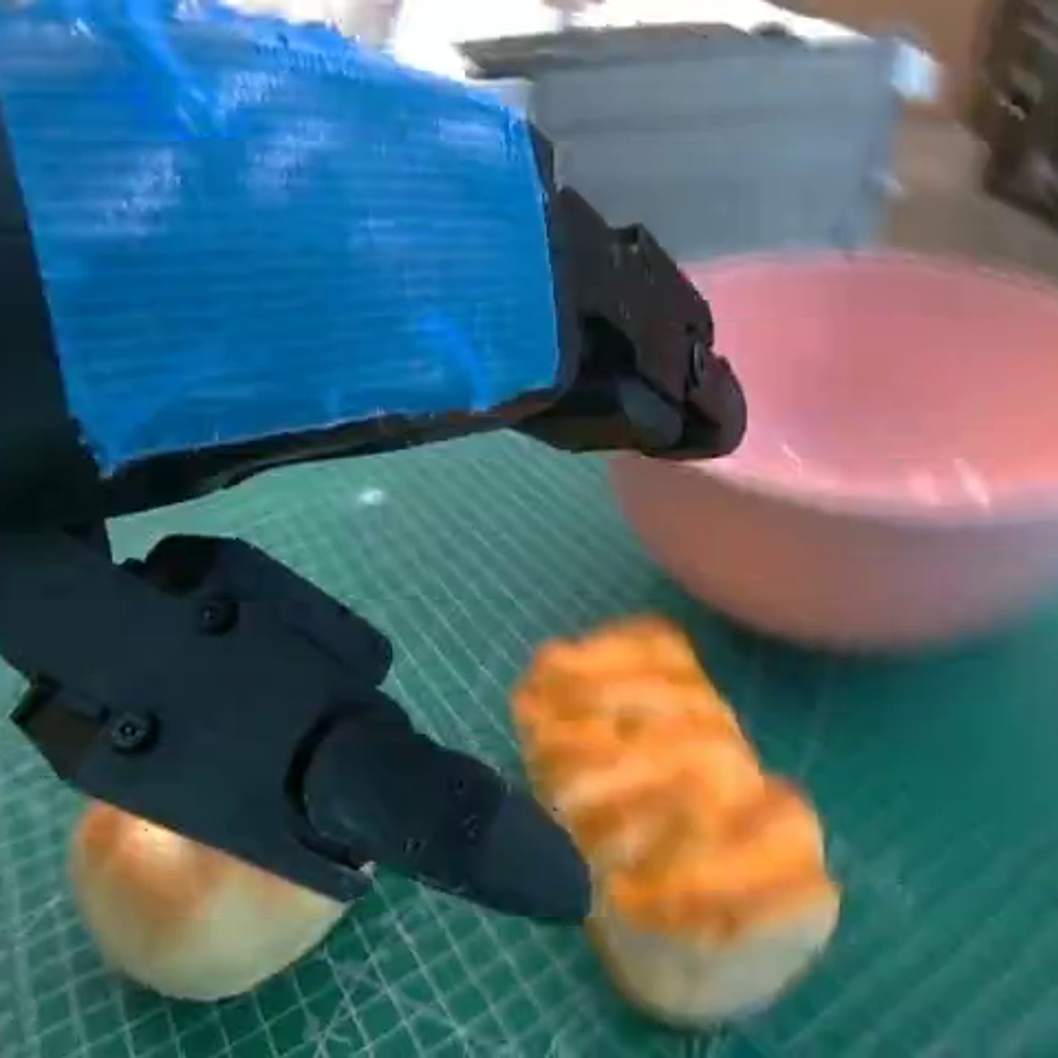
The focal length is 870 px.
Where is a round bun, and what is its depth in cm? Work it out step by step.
Location: (199, 929)
Edge pixels: (71, 873), (289, 963)
Size in pixels = √((289 - 71)² + (963 - 873)²) = 236 px
True size ≈ 5.7 cm
Distance = focal length · true size / size in pixels = 870 · 5.7 / 236 = 21.0 cm
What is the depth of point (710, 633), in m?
0.333
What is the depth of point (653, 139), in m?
0.998
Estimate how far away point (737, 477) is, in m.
0.248
